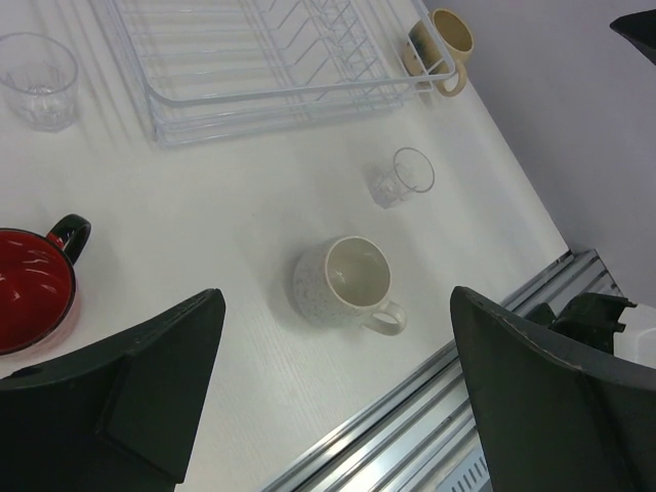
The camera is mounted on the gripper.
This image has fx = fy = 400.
Starting at the white speckled mug at column 342, row 277 in the picture, which direction, left or right, leads horizontally to the red mug at column 39, row 297?
Left.
From the viewpoint of someone facing the lens, which side is the white speckled mug at column 342, row 277 on when compared to the red mug at column 39, row 297, left or right?
Left.
